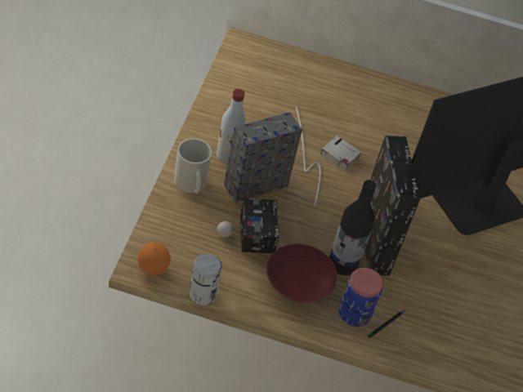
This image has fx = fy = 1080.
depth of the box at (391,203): 8 feet
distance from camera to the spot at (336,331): 8 feet
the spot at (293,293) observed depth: 9 feet
